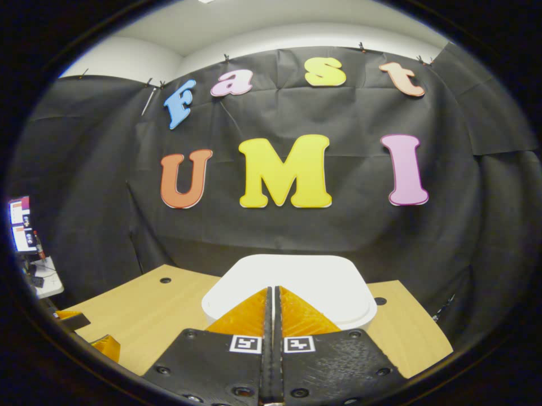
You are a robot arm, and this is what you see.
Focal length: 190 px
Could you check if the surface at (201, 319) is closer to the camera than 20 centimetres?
no
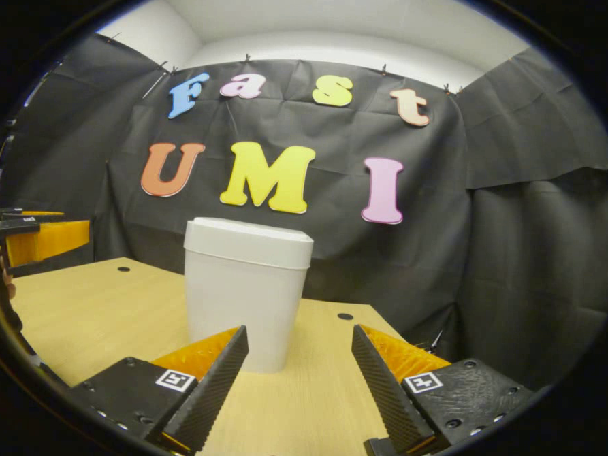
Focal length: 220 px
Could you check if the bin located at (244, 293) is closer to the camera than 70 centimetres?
yes
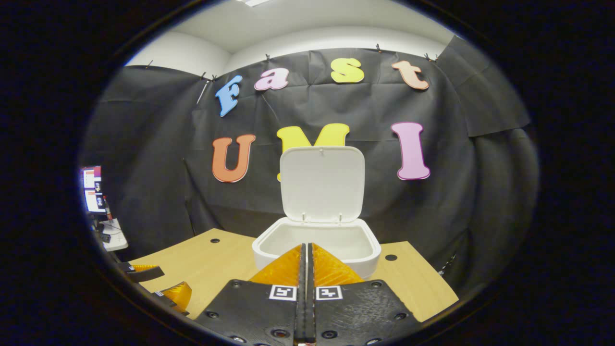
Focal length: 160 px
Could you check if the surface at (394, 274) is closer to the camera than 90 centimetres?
yes
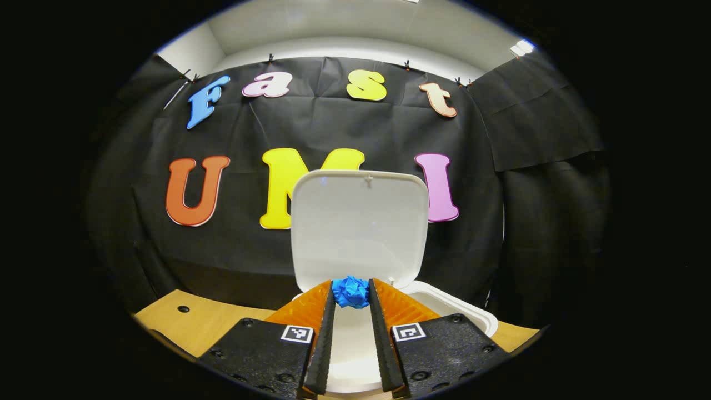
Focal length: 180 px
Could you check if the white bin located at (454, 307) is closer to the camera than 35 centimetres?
yes
